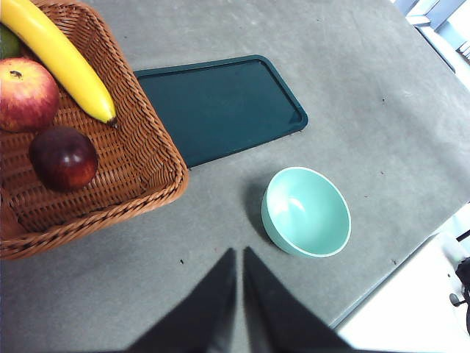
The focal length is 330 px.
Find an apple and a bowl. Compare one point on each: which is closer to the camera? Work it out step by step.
Apple: pixel (26, 94), depth ≈ 32.3 cm
Bowl: pixel (305, 212), depth ≈ 47.2 cm
Depths: 32.3 < 47.2
Closer: apple
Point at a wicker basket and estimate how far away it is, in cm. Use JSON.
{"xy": [150, 181], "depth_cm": 38.8}
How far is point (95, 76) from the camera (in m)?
0.39
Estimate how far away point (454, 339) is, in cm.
47.2
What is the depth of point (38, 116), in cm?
34.1
